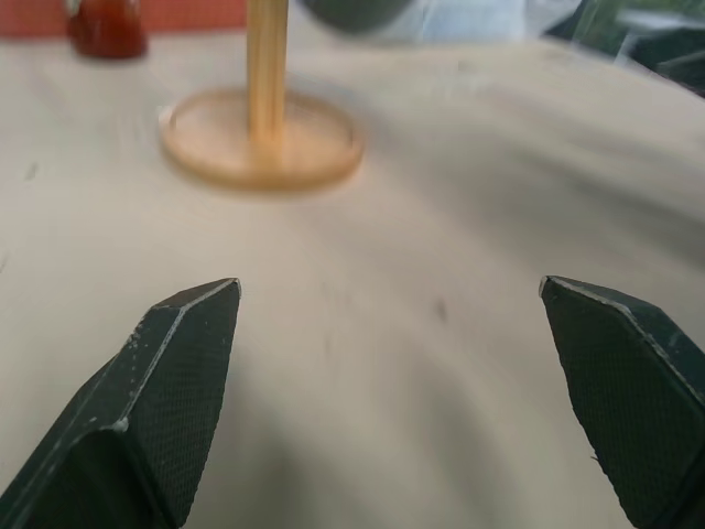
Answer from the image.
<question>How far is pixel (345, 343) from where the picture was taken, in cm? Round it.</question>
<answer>16</answer>
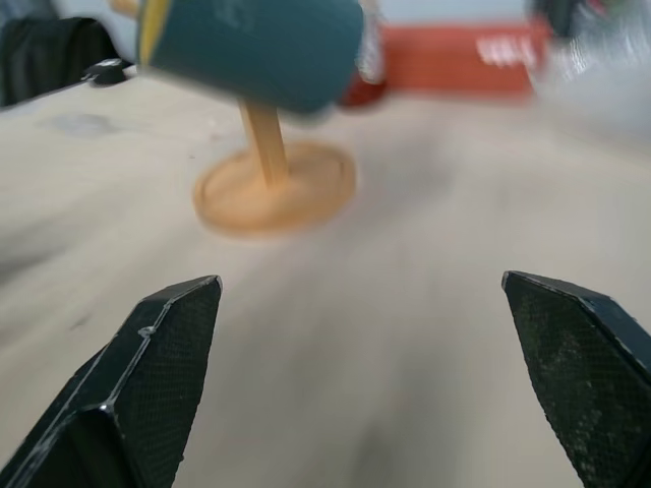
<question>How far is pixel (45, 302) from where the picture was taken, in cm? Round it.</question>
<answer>24</answer>
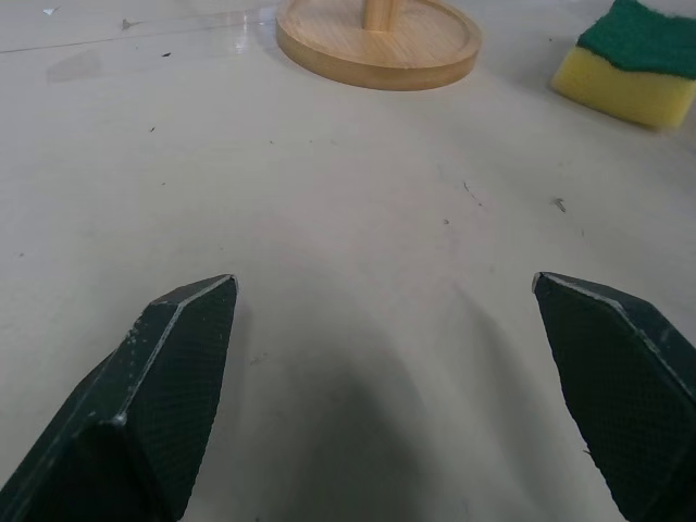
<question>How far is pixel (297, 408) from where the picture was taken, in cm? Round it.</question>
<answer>11</answer>
